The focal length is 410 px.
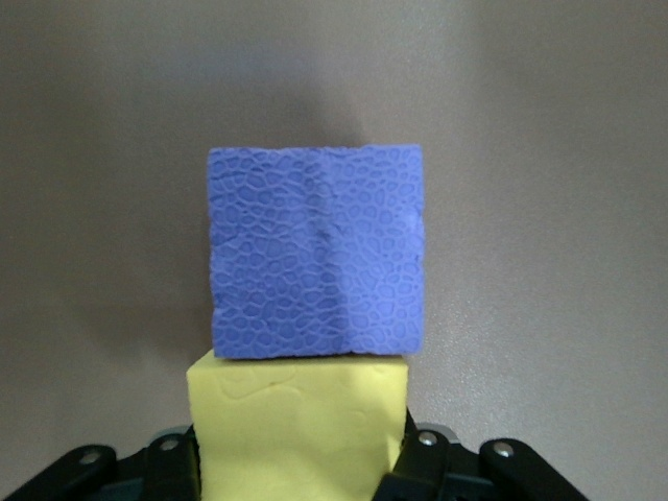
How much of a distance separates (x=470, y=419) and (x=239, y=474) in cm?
10.6

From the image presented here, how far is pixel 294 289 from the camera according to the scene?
11.3cm

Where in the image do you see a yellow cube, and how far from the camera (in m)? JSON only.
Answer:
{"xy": [297, 428], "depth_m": 0.109}

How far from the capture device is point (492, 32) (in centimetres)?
16.5

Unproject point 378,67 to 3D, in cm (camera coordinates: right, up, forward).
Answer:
(1.7, 7.7, 16.7)

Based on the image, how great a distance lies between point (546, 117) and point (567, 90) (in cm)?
1.4

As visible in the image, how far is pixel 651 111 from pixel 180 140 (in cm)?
19.7

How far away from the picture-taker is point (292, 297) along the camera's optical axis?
4.47 inches

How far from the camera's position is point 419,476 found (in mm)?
92

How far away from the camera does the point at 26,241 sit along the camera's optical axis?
17.1 cm

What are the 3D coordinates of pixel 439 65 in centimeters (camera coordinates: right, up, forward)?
(4.3, 7.8, 16.6)

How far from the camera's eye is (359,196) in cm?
11.0

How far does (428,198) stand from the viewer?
169 millimetres

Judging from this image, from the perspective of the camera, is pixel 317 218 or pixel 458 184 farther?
pixel 458 184

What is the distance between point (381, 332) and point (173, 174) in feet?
0.372

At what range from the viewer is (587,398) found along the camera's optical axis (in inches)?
6.80

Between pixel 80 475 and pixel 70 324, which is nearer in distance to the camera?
pixel 80 475
